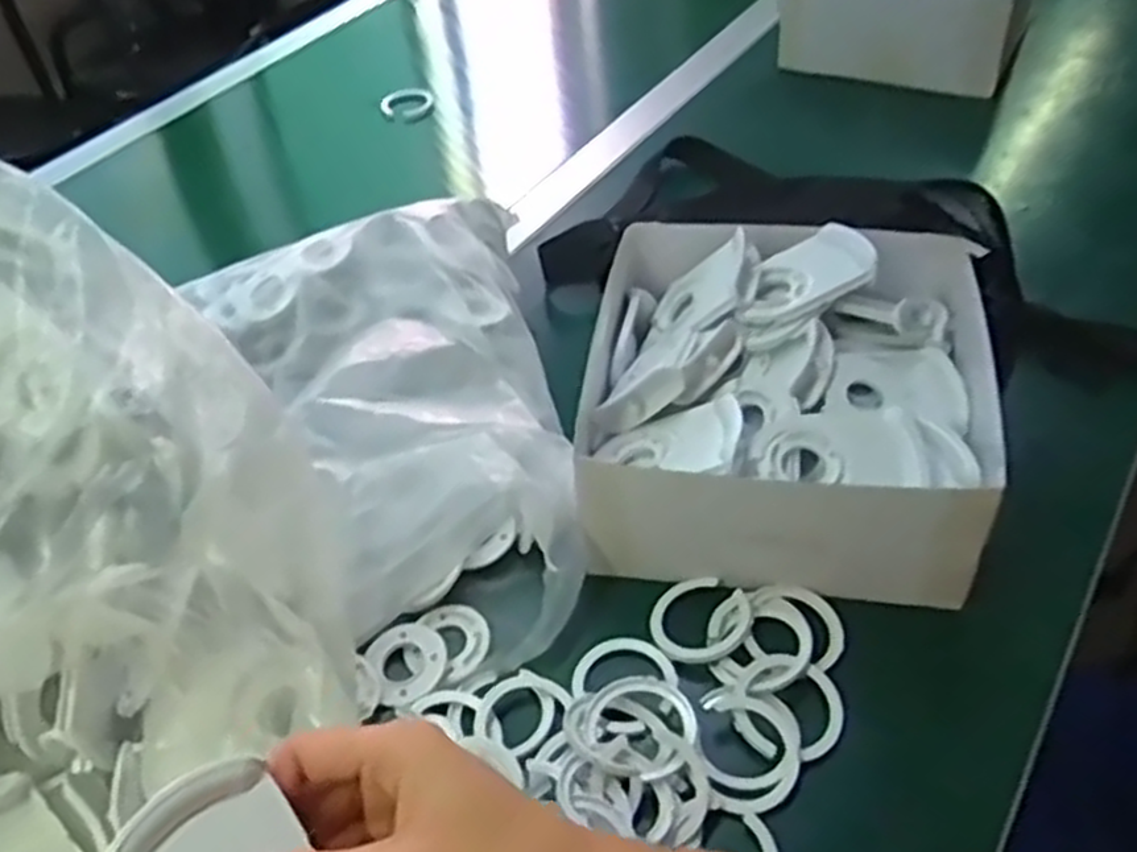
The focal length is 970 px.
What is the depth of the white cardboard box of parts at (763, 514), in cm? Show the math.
Edge pixels: (576, 415), (1003, 415)
Actual size ≈ 24.0 cm
Size in pixels = 1003 - 576 = 427 px
Distance = focal length * actual size / size in pixels = 970 * 24.0 / 427 = 54.5 cm
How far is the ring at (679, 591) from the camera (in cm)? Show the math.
Edge pixels: (649, 621), (752, 621)
Actual size ≈ 5.3 cm
Size in pixels = 752 - 649 = 103 px
Distance = focal length * actual size / size in pixels = 970 * 5.3 / 103 = 49.9 cm
